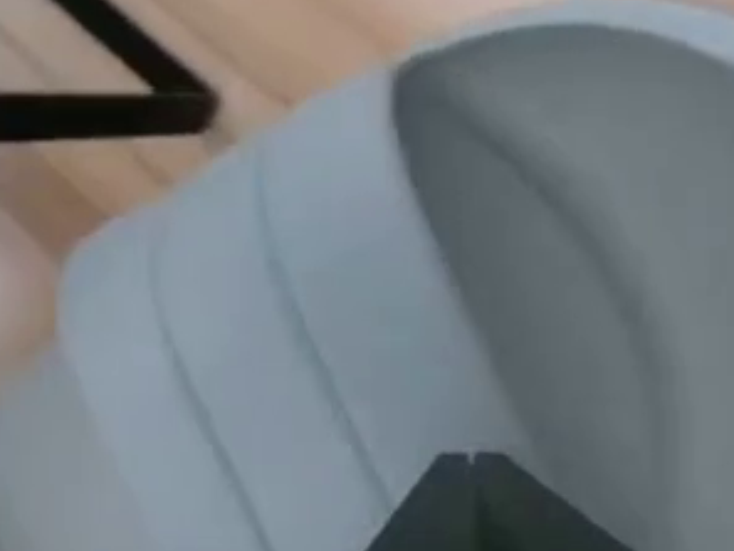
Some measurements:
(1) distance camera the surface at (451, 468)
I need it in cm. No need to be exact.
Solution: 10
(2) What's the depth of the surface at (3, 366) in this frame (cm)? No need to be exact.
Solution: 28
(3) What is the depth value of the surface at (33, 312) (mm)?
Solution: 264
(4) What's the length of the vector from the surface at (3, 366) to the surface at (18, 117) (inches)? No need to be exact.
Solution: 5
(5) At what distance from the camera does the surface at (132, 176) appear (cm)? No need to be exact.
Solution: 22
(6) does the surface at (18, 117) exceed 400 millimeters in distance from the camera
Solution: Nope.
